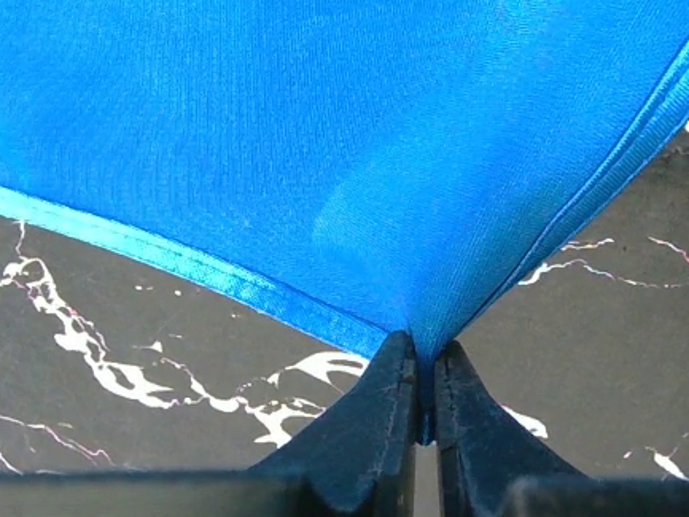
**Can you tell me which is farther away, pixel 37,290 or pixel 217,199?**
Pixel 37,290.

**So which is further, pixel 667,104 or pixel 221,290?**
Pixel 221,290 is further away.

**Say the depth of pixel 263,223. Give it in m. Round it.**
The camera is 0.18 m from pixel 263,223.

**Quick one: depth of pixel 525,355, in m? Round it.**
The camera is 0.19 m from pixel 525,355.

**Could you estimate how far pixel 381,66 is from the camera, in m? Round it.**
I'd say 0.15 m.

